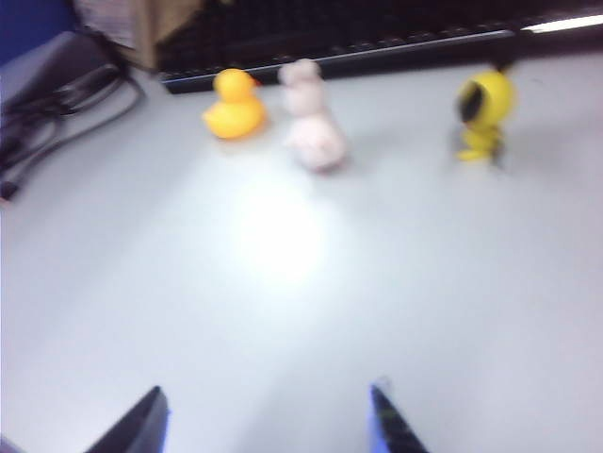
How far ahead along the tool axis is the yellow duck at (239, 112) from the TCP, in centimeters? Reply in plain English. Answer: The approach-axis offset between the TCP and the yellow duck at (239, 112) is 27.1 cm.
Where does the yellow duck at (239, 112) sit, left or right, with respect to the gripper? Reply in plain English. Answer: Measured against the claw, the yellow duck at (239, 112) lies left.
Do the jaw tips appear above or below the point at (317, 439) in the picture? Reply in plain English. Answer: In the picture, the jaw tips are above the point at (317, 439).
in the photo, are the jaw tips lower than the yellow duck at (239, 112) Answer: Yes.
